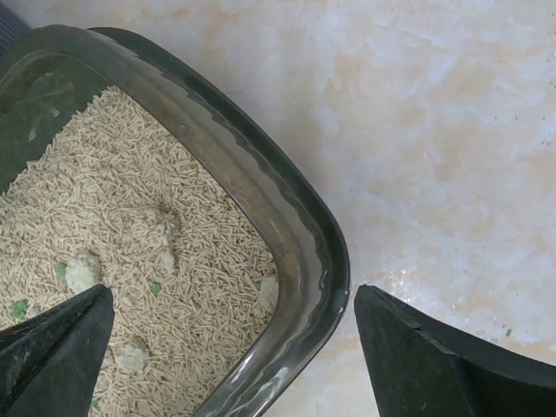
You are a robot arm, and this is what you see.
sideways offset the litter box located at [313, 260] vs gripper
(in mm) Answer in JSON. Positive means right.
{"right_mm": 40}
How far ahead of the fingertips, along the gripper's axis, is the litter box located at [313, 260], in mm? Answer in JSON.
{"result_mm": 55}
